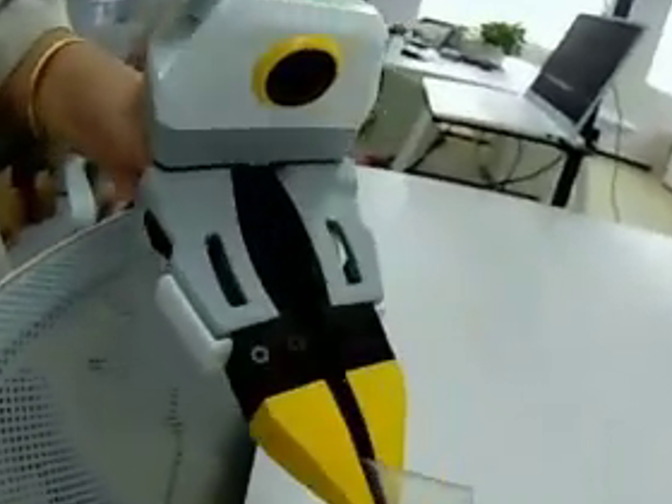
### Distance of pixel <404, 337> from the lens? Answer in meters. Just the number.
0.43

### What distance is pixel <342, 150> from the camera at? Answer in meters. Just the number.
0.19

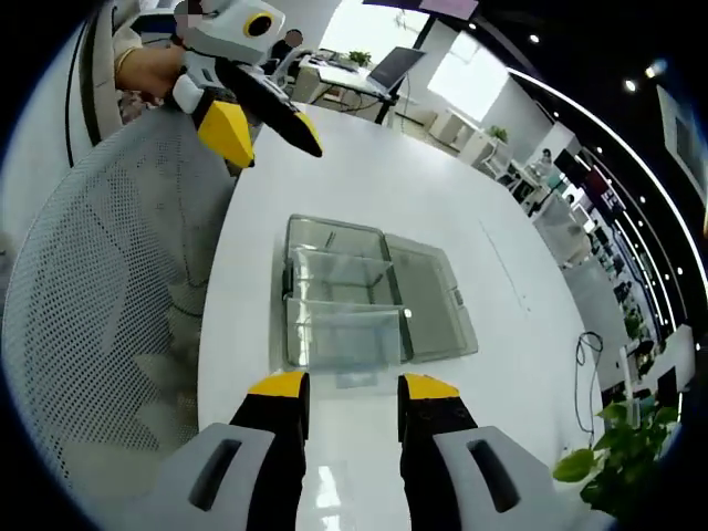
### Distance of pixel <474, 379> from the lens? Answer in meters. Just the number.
0.27

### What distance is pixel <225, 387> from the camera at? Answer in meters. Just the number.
0.17

